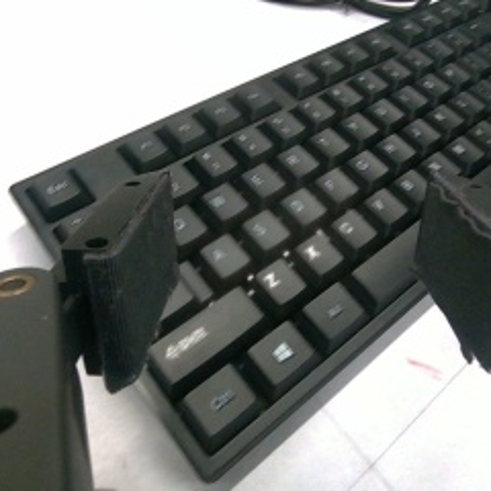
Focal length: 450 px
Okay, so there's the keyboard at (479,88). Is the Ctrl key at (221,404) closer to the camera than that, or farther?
closer
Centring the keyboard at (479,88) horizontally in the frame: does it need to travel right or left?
left
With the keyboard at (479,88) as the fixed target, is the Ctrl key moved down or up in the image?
up
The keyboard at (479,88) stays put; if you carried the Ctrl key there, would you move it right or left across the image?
right
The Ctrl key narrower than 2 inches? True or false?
true
